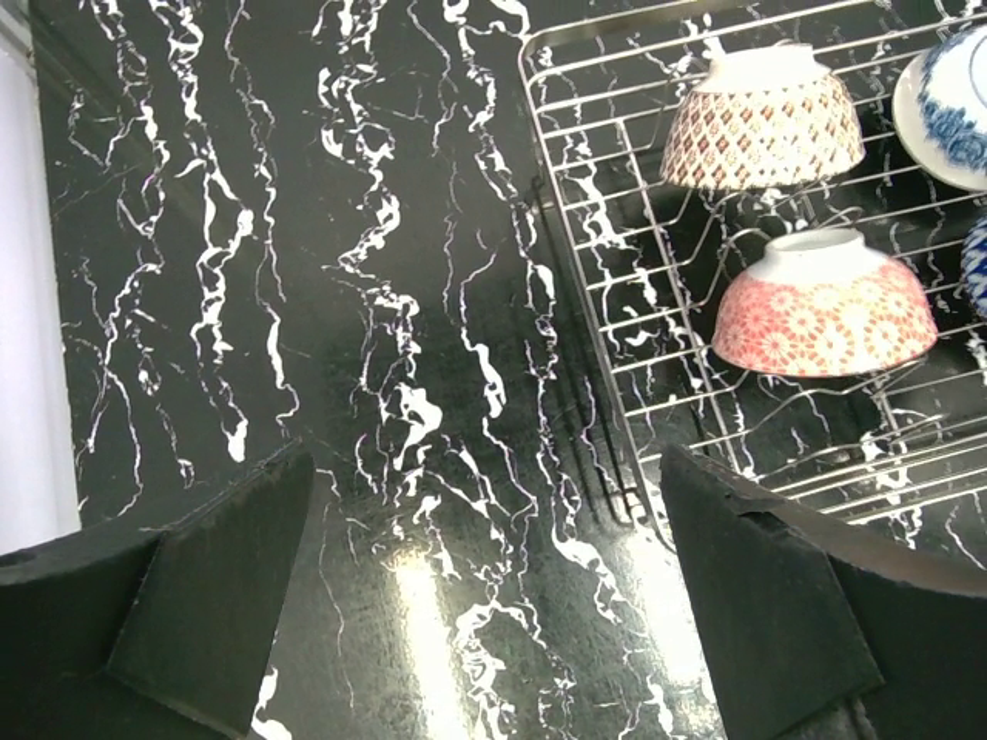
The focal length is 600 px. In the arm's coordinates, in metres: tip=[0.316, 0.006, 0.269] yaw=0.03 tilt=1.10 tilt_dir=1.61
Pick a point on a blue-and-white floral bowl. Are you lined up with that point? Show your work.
Blue-and-white floral bowl: pixel (941, 91)
Going straight down, the gripper lands at: (493, 495)
Gap right in the picture ~ 0.297 m
Gap up in the picture ~ 0.266 m
Picture right, in the arm's axes = (cos(yaw), sin(yaw)) = (cos(0.03), sin(0.03)) = (1.000, 0.030)
Picture up, in the arm's axes = (-sin(yaw), cos(yaw)) = (-0.030, 1.000)
Move = gap right * picture right + gap up * picture up = 0.297 * (1.000, 0.030) + 0.266 * (-0.030, 1.000) = (0.289, 0.275) m
Goal = tip + move = (0.316, 0.006) + (0.289, 0.275) = (0.605, 0.281) m
Distance to move = sqrt(0.289**2 + 0.275**2) = 0.399 m
Lined up (within 0.02 m)? 0.399 >= 0.02, so no
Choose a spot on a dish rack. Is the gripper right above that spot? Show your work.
Dish rack: pixel (882, 446)
Going straight down, the gripper lands at: (493, 495)
Gap right in the picture ~ 0.266 m
Gap up in the picture ~ 0.036 m
Picture right, in the arm's axes = (cos(yaw), sin(yaw)) = (cos(0.03), sin(0.03)) = (1.000, 0.030)
Picture up, in the arm's axes = (-sin(yaw), cos(yaw)) = (-0.030, 1.000)
Move = gap right * picture right + gap up * picture up = 0.266 * (1.000, 0.030) + 0.036 * (-0.030, 1.000) = (0.265, 0.044) m
Goal = tip + move = (0.316, 0.006) + (0.265, 0.044) = (0.581, 0.050) m
Distance to move = sqrt(0.265**2 + 0.044**2) = 0.269 m
Lined up (within 0.02 m)? 0.269 >= 0.02, so no
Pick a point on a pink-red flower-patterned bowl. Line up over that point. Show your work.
Pink-red flower-patterned bowl: pixel (827, 307)
Going straight down, the gripper lands at: (493, 495)
Gap right in the picture ~ 0.169 m
Gap up in the picture ~ 0.091 m
Picture right, in the arm's axes = (cos(yaw), sin(yaw)) = (cos(0.03), sin(0.03)) = (1.000, 0.030)
Picture up, in the arm's axes = (-sin(yaw), cos(yaw)) = (-0.030, 1.000)
Move = gap right * picture right + gap up * picture up = 0.169 * (1.000, 0.030) + 0.091 * (-0.030, 1.000) = (0.166, 0.096) m
Goal = tip + move = (0.316, 0.006) + (0.166, 0.096) = (0.482, 0.102) m
Distance to move = sqrt(0.166**2 + 0.096**2) = 0.192 m
Lined up before the move (within 0.02 m)? 0.192 >= 0.02, so no
